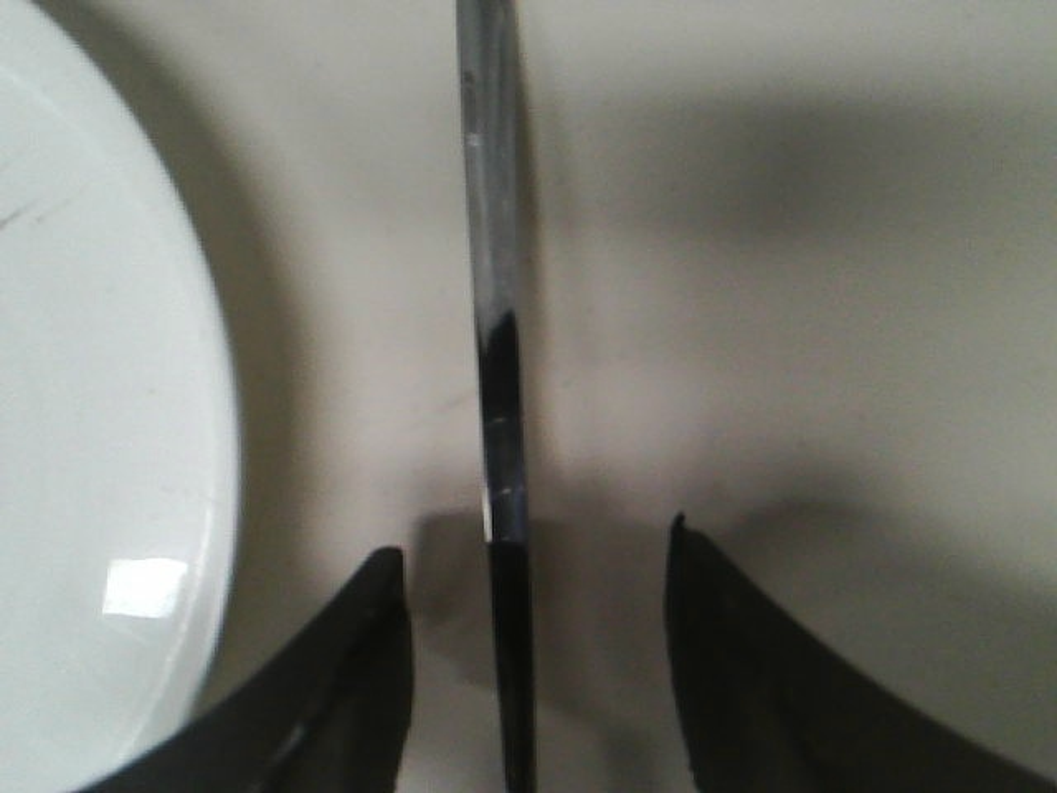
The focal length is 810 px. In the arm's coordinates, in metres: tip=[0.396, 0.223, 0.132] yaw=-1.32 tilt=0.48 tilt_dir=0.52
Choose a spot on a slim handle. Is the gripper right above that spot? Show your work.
Slim handle: at (496, 382)
Going straight down, the gripper lands at: (555, 585)
Gap right in the picture ≈ -0.008 m
Gap up in the picture ≈ 0.032 m
Picture right, in the arm's axes = (cos(yaw), sin(yaw)) = (cos(-1.32), sin(-1.32)) = (0.248, -0.969)
Picture up, in the arm's axes = (-sin(yaw), cos(yaw)) = (0.969, 0.248)
Move = gap right * picture right + gap up * picture up = -0.008 * (0.248, -0.969) + 0.032 * (0.969, 0.248) = (0.029, 0.016) m
Goal = tip + move = (0.396, 0.223) + (0.029, 0.016) = (0.425, 0.239) m
Length of the move = sqrt(0.029^2 + 0.016^2) = 0.033 m
Lined up (within 0.02 m)? 0.033 >= 0.02, so no
